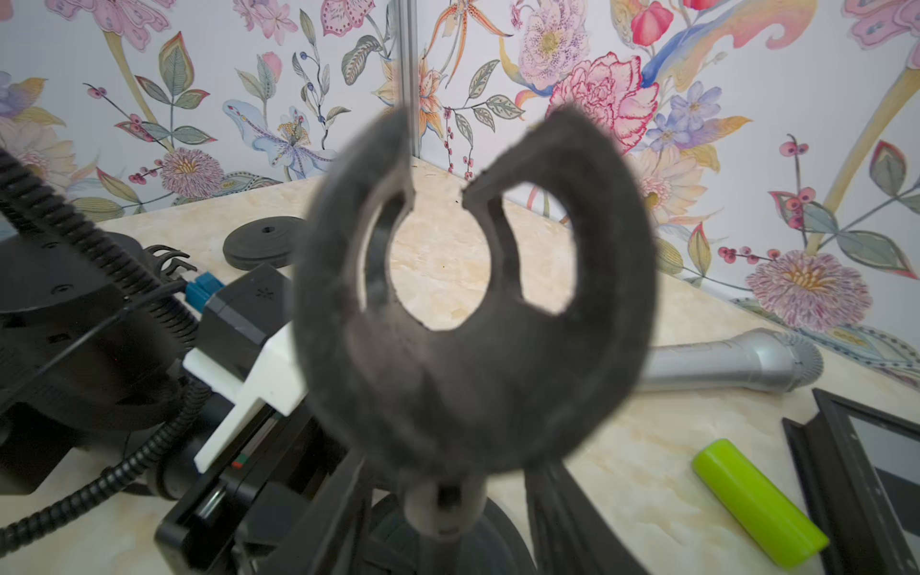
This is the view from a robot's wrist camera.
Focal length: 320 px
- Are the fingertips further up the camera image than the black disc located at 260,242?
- No
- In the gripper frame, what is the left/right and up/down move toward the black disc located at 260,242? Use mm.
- Left by 246 millimetres, then down by 61 millimetres
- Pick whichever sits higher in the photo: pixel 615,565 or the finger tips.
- The finger tips
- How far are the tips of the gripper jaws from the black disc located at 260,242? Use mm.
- Roughly 411 millimetres
